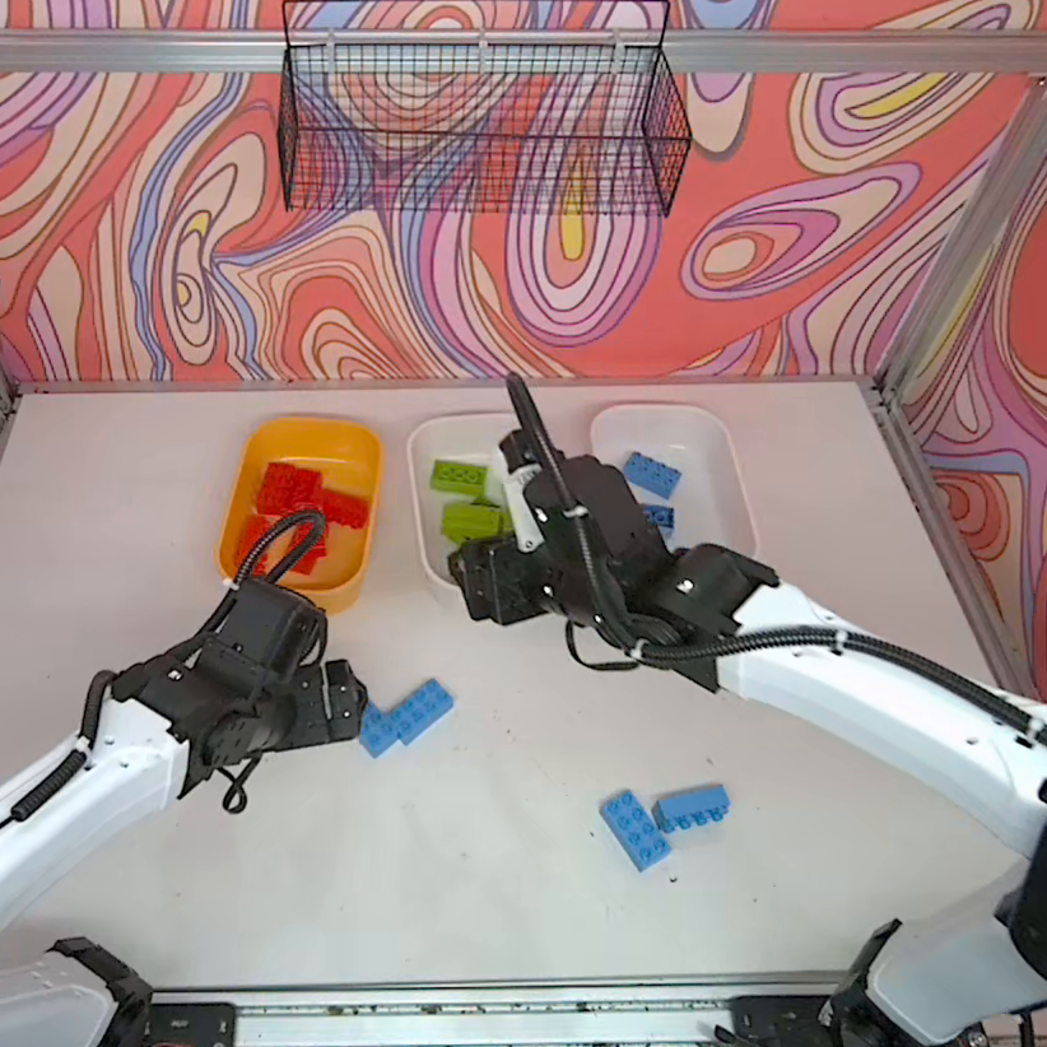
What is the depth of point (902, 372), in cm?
126.0
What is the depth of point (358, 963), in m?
0.80
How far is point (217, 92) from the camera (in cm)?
99.1
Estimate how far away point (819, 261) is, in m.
1.16
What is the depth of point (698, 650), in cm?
57.1
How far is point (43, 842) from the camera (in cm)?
48.4
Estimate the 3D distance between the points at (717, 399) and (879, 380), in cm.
23.4
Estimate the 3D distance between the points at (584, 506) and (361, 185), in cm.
61.1
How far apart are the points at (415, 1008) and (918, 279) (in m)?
1.02
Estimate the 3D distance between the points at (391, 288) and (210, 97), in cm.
31.5
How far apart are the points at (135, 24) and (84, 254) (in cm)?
29.3
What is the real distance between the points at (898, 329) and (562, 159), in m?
0.54
